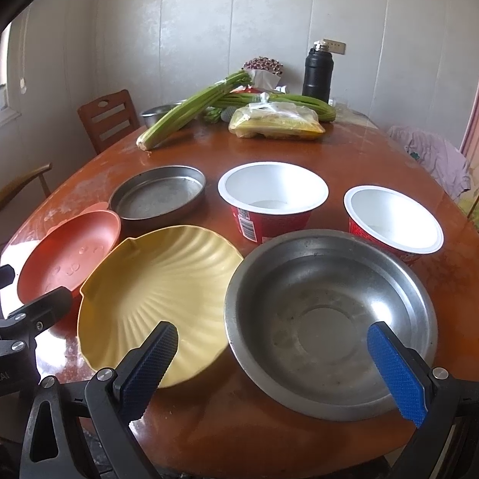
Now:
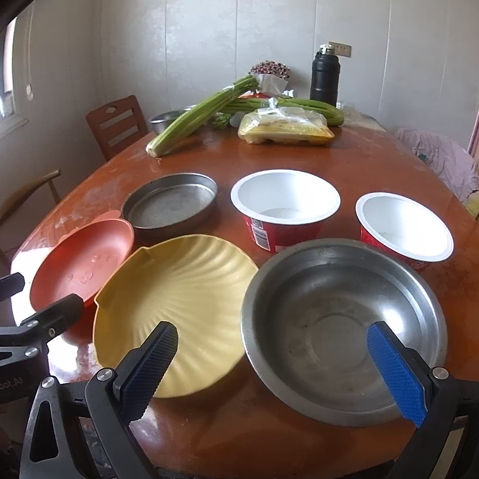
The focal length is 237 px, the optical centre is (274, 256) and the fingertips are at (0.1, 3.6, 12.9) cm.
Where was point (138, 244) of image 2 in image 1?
[125, 235]
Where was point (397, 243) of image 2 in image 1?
[386, 235]
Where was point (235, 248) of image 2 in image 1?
[222, 239]
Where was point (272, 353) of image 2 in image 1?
[256, 344]
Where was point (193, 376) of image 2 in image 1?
[176, 368]
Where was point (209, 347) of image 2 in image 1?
[193, 338]
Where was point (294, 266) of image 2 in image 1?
[280, 257]
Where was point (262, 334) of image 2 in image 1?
[247, 325]
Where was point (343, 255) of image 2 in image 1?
[331, 246]
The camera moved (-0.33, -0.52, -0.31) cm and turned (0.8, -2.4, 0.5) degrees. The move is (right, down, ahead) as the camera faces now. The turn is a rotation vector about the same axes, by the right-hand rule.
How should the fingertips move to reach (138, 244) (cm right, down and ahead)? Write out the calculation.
Same point in image 1: (125, 235)
Lens distortion: too large to triangulate
Depth ≈ 24.8 cm
Right of the camera ≈ -16.2 cm
Down from the camera ≈ -1.4 cm
Offset = (right, down, depth) - fingertips = (-16.2, -1.4, 24.8) - (0.1, 3.6, 12.9) = (-16.3, -5.0, 11.9) cm
Would closing now pinch that exact spot? no
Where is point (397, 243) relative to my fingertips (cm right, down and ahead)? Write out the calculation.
Same point in image 1: (386, 235)
Lens distortion: too large to triangulate
Depth ≈ 25.3 cm
Right of the camera ≈ 14.6 cm
Down from the camera ≈ -1.6 cm
Offset = (right, down, depth) - fingertips = (14.6, -1.6, 25.3) - (0.1, 3.6, 12.9) = (14.5, -5.2, 12.4) cm
Would closing now pinch that exact spot? no
